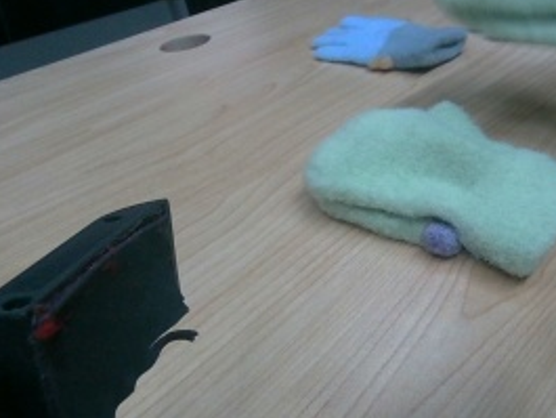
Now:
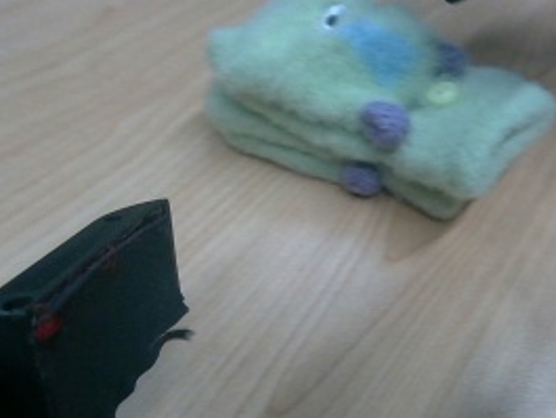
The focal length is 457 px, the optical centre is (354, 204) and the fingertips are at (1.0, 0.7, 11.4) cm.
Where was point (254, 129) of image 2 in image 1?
[345, 197]
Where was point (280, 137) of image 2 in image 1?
[366, 204]
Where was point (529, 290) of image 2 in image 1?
out of view
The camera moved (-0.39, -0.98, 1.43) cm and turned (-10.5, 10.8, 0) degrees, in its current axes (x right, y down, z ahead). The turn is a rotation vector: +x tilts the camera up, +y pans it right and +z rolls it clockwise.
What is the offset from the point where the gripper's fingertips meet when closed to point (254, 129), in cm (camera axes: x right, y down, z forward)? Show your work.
Match in image 1: (345, 197)
Lens distortion: small
Without the rotation = (345, 197) rotated by (10.5, -10.8, 0) degrees = (256, 111)
Parallax in y = 111 − 129 = -18 px
Pixels from centre = 111 − 204 = -93 px
Depth = (focal length × move down − pixels from centre × move ahead) / parallax = (457 × (-0.98) − (-93) × 1.43) / (-18) = (-447.86 − (-132.99)) / (-18) = -314.87 / (-18) = 17.5 cm
Right of the camera = (x − centre x) × depth / focal length = (254 − 354) × 17.5 / 457 = -3.8 cm
Down from the camera = (y − centre y) × depth / focal length = (129 − 204) × 17.5 / 457 = -2.9 cm
Offset = (right, down, depth) − fingertips = (-3.8, -2.9, 17.5) − (1.0, 0.7, 11.4) = (-4.8, -3.6, 6.1) cm
Is that point where the fingertips would close? no
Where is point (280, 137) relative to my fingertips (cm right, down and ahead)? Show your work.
Match in image 1: (366, 204)
Lens distortion: small
Without the rotation = (366, 204) rotated by (10.5, -10.8, 0) degrees = (278, 118)
Parallax in y = 118 − 137 = -19 px
Pixels from centre = 118 − 204 = -86 px
Depth = (focal length × move down − pixels from centre × move ahead) / parallax = (457 × (-0.98) − (-86) × 1.43) / (-19) = (-447.86 − (-122.98)) / (-19) = -324.88 / (-19) = 17.1 cm
Right of the camera = (x − centre x) × depth / focal length = (280 − 354) × 17.1 / 457 = -2.8 cm
Down from the camera = (y − centre y) × depth / focal length = (137 − 204) × 17.1 / 457 = -2.5 cm
Offset = (right, down, depth) − fingertips = (-2.8, -2.5, 17.1) − (1.0, 0.7, 11.4) = (-3.8, -3.2, 5.7) cm
Is that point where the fingertips would close? no
